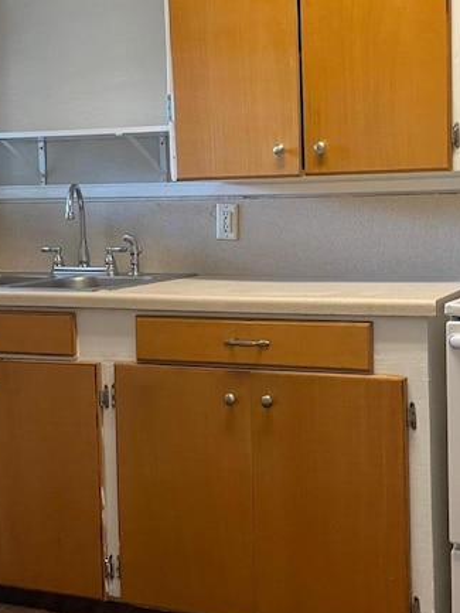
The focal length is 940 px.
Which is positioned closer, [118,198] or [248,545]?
[248,545]

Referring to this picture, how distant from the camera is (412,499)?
213 cm

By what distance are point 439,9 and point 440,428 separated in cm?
100

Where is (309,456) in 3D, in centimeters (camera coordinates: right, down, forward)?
(19, 35, 221)

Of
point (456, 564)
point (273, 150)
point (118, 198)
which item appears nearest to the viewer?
point (456, 564)

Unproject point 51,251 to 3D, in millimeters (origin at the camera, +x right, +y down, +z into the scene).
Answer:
(-568, -180, 3070)

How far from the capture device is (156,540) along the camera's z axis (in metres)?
2.43

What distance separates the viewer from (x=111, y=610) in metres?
2.60

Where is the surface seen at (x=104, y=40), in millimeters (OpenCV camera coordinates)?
(-407, -863, 3045)

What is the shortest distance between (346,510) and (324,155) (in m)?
0.88

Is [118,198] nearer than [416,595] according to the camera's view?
No

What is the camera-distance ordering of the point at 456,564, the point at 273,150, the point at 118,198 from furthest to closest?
1. the point at 118,198
2. the point at 273,150
3. the point at 456,564

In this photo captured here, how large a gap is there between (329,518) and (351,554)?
95 mm

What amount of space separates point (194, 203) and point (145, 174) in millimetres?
209

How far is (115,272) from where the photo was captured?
9.97ft

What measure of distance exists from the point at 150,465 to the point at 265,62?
107 cm

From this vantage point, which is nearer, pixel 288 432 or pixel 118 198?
pixel 288 432

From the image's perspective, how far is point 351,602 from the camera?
2.20 m

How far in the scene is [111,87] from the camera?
10.0 ft

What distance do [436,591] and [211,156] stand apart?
1232 mm

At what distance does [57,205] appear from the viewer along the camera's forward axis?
319 cm

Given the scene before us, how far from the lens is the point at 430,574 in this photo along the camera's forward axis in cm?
213

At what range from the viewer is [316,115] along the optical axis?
2.36m
